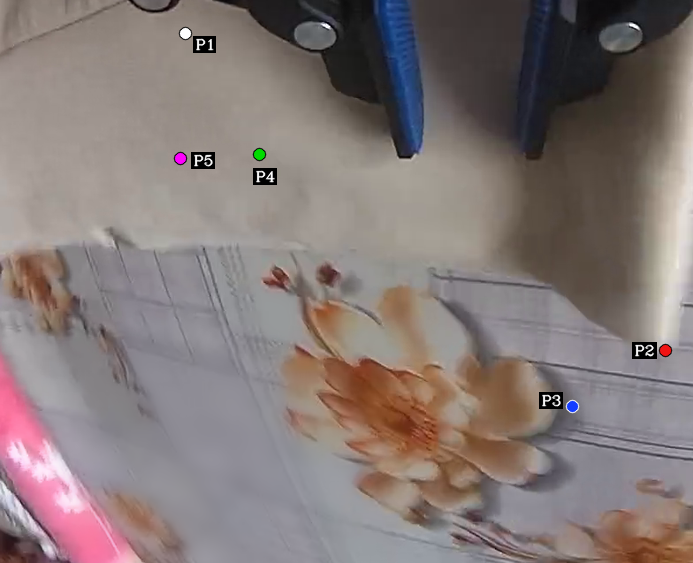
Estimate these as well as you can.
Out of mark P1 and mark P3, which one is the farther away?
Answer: mark P3
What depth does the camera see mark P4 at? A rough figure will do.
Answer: 16 centimetres
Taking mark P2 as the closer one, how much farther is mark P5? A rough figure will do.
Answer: 4 centimetres
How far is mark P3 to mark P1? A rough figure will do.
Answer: 18 centimetres
